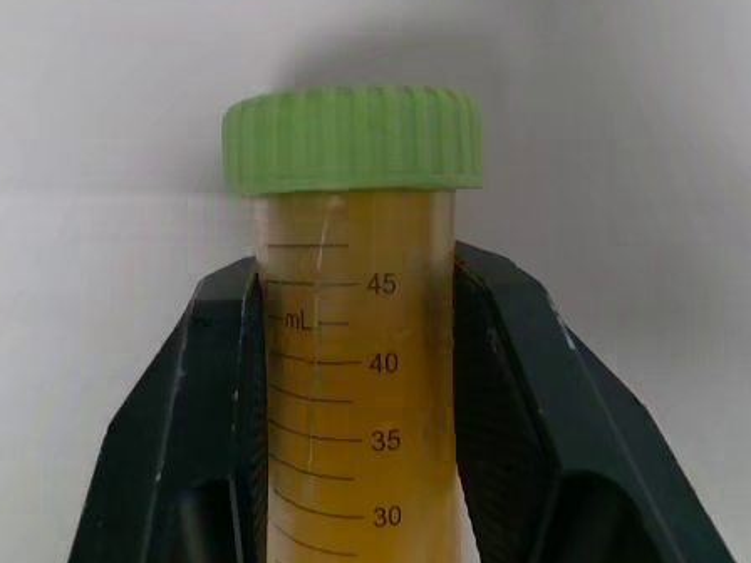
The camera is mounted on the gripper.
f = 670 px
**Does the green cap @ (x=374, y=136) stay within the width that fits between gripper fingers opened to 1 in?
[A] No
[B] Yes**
[B] Yes

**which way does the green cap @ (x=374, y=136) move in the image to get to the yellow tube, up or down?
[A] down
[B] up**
[A] down

